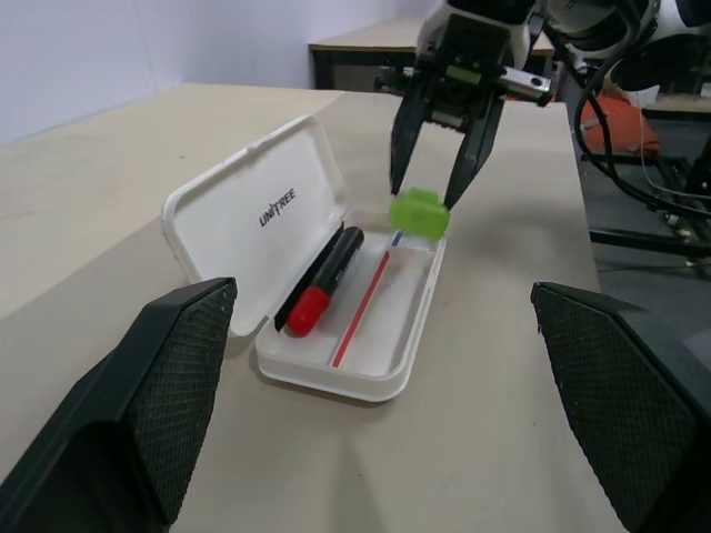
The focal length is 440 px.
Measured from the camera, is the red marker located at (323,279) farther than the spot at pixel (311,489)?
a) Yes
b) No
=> a
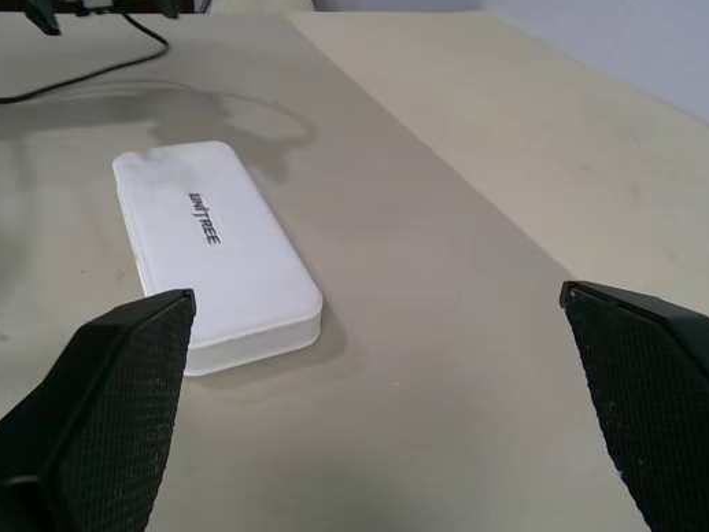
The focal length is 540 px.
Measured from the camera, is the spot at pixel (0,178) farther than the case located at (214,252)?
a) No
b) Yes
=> b
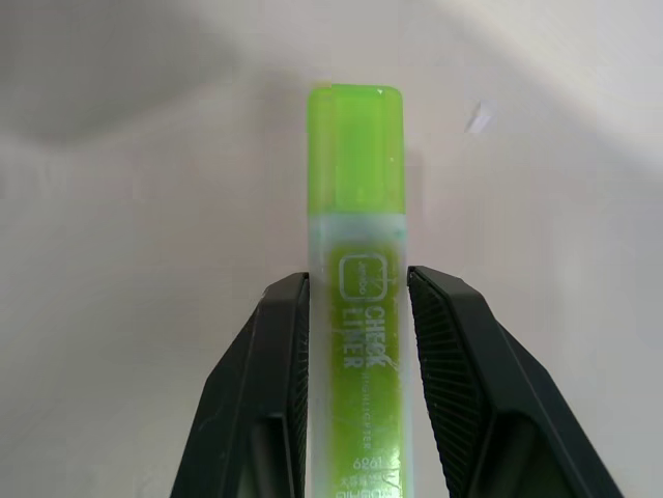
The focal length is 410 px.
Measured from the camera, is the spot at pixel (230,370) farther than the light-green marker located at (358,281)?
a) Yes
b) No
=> b
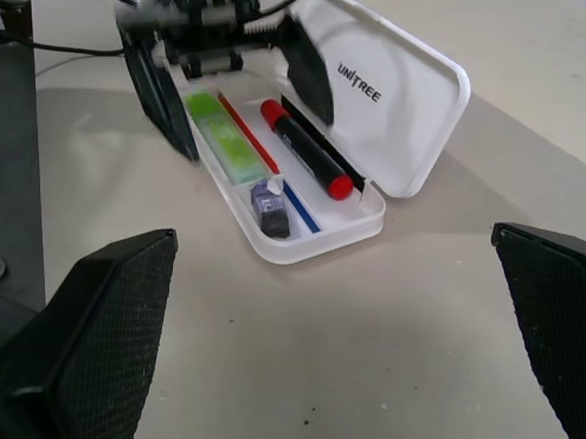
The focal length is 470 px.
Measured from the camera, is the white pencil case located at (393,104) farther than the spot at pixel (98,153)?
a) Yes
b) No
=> b
